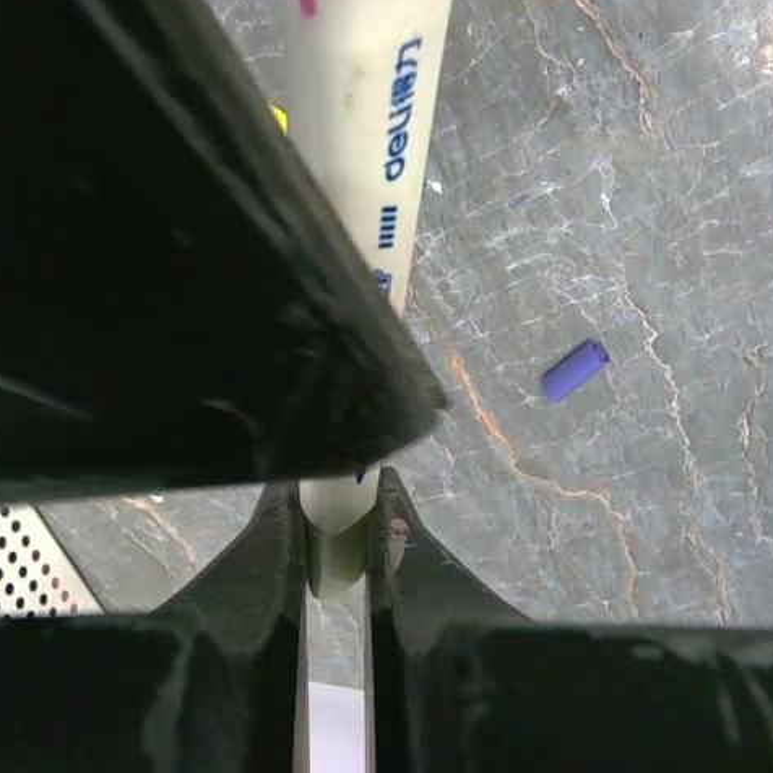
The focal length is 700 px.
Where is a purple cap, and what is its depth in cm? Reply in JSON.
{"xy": [585, 359], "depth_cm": 29.9}
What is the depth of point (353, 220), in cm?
6.4
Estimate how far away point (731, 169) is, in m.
0.24
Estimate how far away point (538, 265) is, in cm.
28.7
